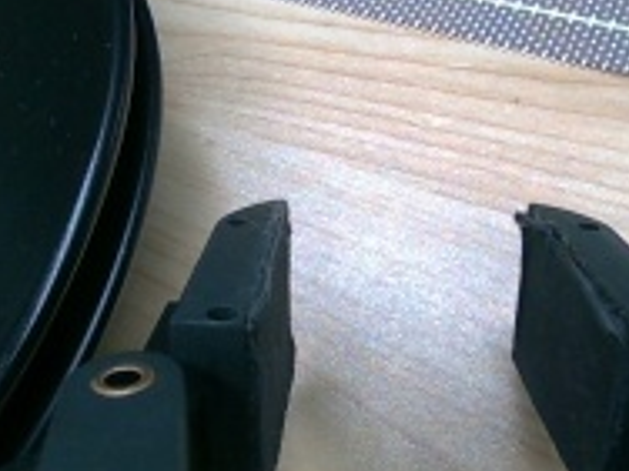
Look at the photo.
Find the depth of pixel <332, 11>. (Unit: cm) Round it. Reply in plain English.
Roughly 16 centimetres.
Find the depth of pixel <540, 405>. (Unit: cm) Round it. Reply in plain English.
Roughly 10 centimetres.
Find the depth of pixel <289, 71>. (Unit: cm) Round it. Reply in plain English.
Roughly 15 centimetres.
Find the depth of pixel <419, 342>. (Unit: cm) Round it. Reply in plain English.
Roughly 12 centimetres.
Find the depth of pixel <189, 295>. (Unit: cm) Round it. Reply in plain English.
Roughly 8 centimetres.
